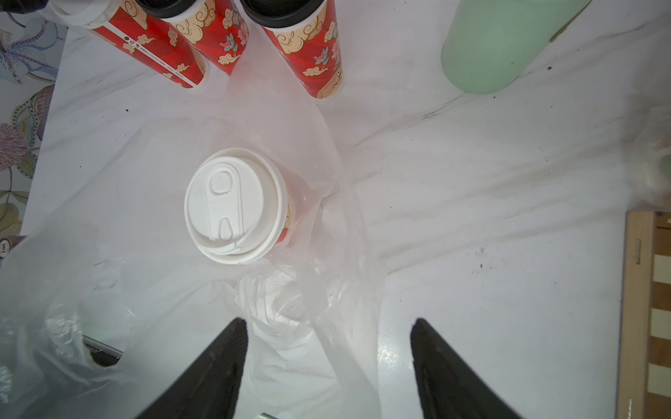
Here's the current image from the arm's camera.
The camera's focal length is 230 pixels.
how far is the white-lidded cup @ (236, 199) off the gripper line vertically in the hand cam
=> 0.4 inches up
Find the left/right offset of the white-lidded cup @ (236, 199) relative to the tips of the gripper.
=> 2.8 inches left
how far ahead of the gripper tips is the white-lidded cup @ (236, 199) along its axis
=> Approximately 3.8 inches
